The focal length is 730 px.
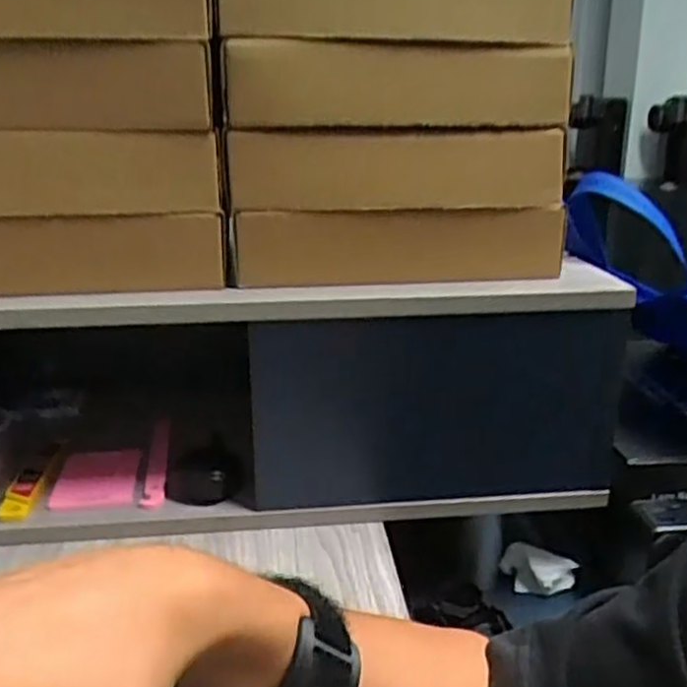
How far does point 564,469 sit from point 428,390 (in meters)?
0.144

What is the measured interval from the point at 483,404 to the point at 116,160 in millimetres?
353

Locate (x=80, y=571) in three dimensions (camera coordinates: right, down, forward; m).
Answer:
(-0.079, 0.068, 0.219)

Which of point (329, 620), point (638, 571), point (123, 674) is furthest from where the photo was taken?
point (638, 571)

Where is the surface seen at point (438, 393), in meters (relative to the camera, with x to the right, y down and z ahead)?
(0.079, 0.041, 0.608)

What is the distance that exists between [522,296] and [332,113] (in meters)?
0.202

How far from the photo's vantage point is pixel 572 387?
611 mm

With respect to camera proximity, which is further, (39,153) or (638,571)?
(638,571)

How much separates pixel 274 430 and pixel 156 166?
0.754 ft

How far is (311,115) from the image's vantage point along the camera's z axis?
0.538 metres

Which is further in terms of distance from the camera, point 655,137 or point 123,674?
point 655,137

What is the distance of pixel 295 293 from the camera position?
56.8cm

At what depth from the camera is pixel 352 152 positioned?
563 millimetres

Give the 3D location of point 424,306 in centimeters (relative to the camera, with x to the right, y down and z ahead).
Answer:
(6.3, -2.9, 56.7)

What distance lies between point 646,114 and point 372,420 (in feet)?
6.482

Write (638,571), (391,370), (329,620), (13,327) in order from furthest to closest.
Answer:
1. (638,571)
2. (391,370)
3. (13,327)
4. (329,620)

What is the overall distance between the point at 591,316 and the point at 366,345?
0.182 meters

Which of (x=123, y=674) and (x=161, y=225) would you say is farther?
(x=161, y=225)

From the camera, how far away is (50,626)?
0.645 feet

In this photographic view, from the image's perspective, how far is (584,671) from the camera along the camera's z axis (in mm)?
295

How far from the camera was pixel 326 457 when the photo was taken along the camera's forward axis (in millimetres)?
624

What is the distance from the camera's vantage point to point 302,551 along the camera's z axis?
0.598 metres

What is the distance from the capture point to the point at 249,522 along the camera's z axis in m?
0.610
